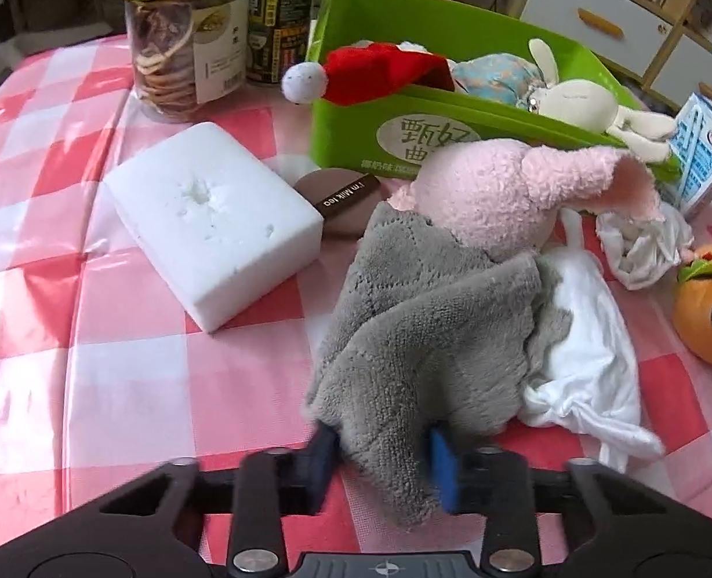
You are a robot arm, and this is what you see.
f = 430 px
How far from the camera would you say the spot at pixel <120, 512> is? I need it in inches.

2.8 in.

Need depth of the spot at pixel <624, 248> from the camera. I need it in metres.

0.221 m.

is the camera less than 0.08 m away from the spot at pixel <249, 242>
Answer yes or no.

No.

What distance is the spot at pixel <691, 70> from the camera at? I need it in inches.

30.2 in.

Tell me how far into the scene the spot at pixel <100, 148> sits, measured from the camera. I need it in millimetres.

244 mm.

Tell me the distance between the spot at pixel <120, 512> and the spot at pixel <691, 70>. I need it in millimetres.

1306 mm.

